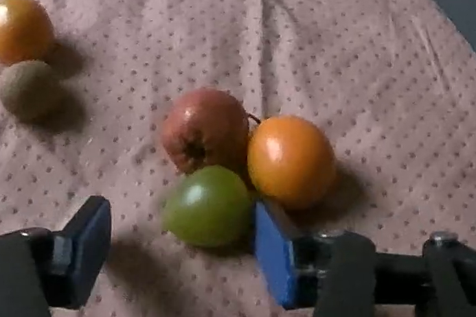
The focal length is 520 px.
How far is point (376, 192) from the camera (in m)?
0.18
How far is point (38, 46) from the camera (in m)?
0.23
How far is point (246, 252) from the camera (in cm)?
16.8
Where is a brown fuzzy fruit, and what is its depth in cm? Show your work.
Position in the image: (29, 88)
Edge pixels: (9, 66), (50, 113)
Size in pixels = sqrt((50 - 9)^2 + (113 - 66)^2) = 62 px
True size ≈ 2.6 cm
Depth = focal length * true size / size in pixels = 520 * 2.6 / 62 = 21.8 cm
